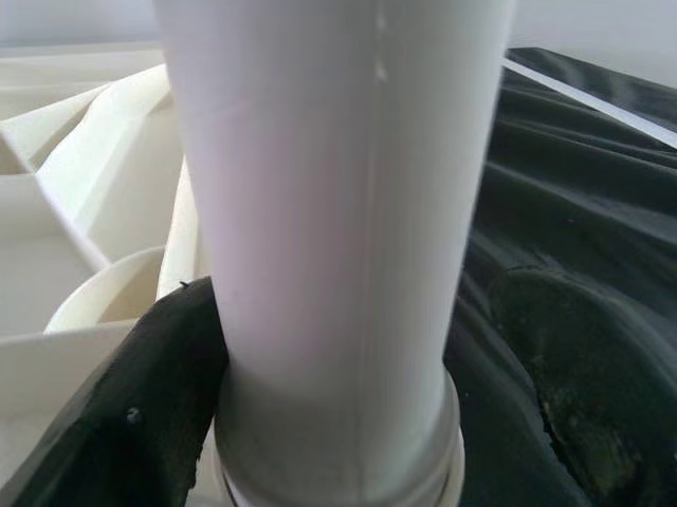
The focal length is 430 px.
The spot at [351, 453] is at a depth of 68 mm.
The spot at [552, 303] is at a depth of 76 mm.
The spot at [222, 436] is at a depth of 78 mm.
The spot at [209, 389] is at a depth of 70 mm.
